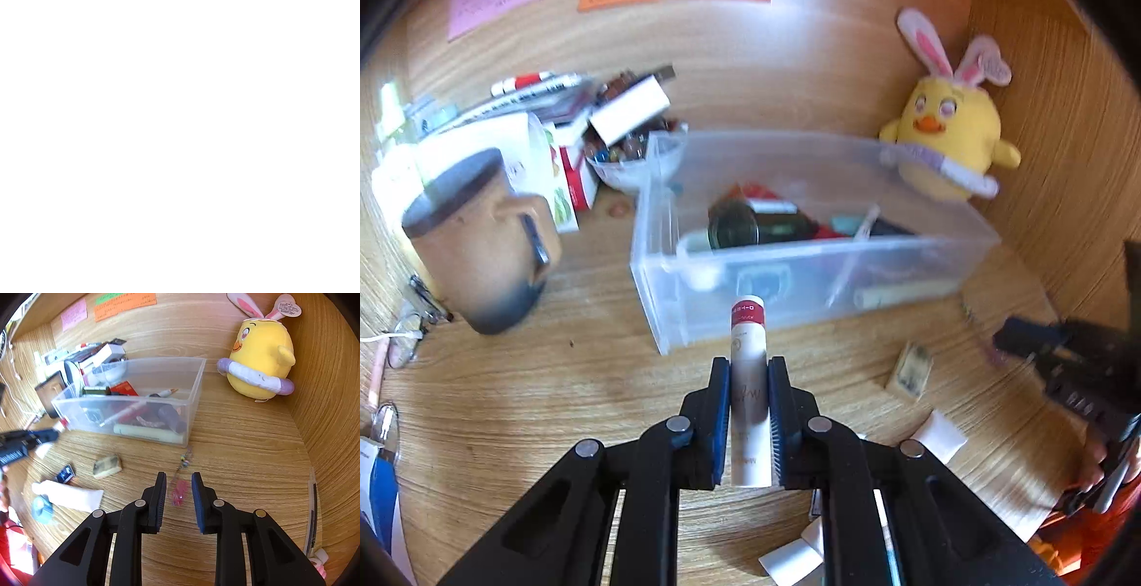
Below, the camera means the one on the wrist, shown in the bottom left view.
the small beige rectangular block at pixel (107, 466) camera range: 15.7cm.
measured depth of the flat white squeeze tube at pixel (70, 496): 12.7cm.
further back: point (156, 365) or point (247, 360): Point (156, 365).
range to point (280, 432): 18.6cm.
